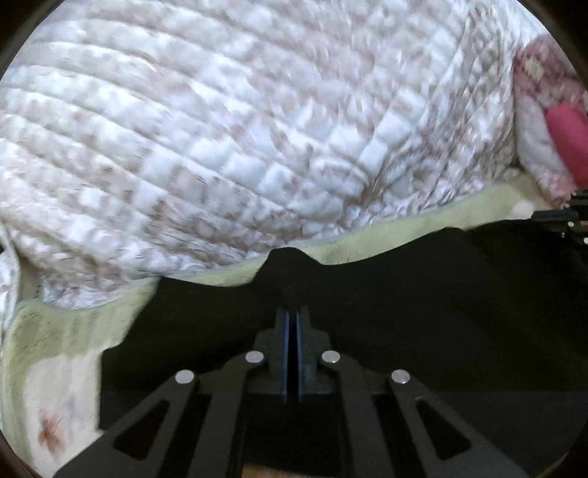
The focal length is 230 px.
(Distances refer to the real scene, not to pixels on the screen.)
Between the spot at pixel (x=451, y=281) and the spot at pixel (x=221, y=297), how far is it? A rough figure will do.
17 cm
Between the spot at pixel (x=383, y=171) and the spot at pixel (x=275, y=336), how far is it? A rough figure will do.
19 cm
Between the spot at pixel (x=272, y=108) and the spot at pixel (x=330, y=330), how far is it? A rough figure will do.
18 cm
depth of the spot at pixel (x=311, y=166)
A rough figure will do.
19 cm
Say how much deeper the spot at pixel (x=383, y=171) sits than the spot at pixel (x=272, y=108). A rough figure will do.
4 cm
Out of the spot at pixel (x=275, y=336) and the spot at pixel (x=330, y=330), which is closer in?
the spot at pixel (x=275, y=336)
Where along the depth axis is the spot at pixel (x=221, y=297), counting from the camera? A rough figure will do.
16 cm
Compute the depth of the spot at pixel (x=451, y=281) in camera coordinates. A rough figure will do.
13 cm
